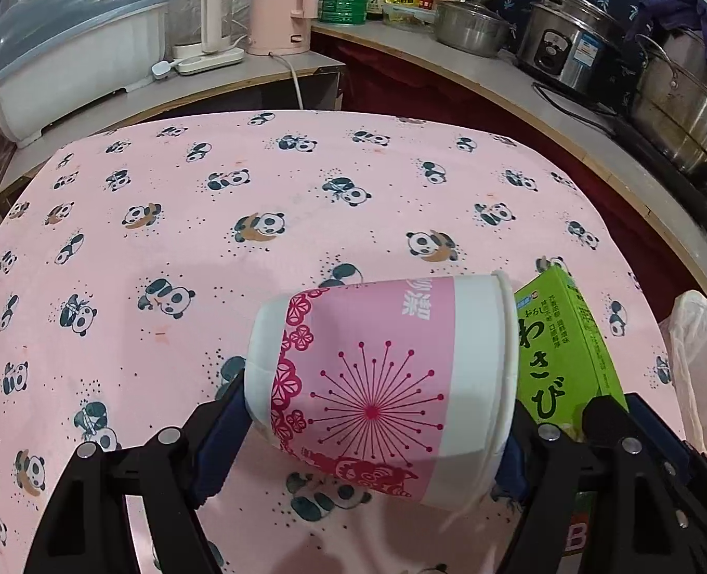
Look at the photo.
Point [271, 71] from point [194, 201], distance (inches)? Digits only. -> 16.5
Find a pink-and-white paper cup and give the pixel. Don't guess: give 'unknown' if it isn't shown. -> [380, 388]
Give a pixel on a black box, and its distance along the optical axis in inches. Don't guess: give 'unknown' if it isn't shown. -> unknown
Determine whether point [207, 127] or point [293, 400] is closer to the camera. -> point [293, 400]
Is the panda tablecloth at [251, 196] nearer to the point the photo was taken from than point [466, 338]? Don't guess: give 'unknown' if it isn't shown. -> no
